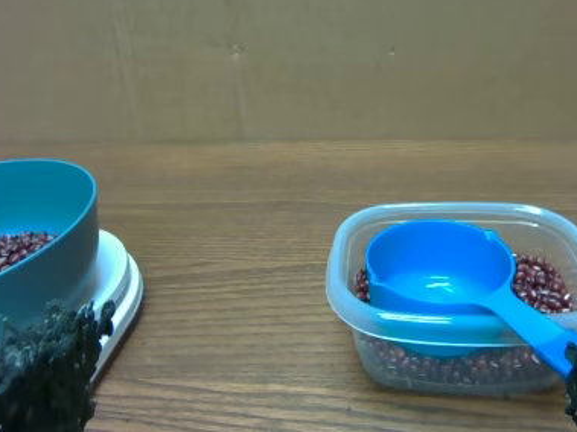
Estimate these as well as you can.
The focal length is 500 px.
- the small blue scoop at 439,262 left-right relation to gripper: right
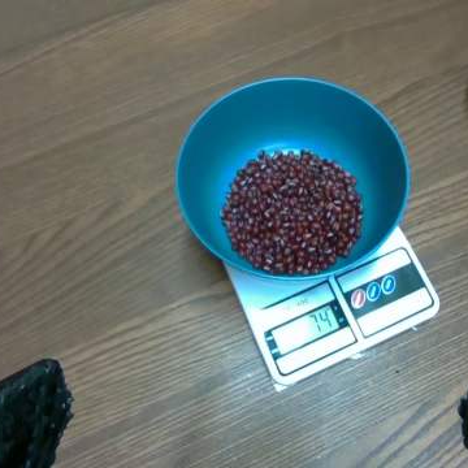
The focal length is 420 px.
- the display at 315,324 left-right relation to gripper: right
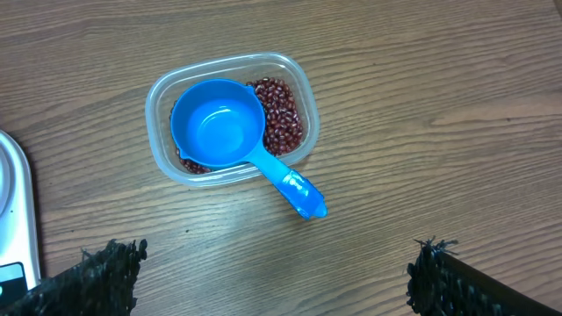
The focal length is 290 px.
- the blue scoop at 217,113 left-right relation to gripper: left
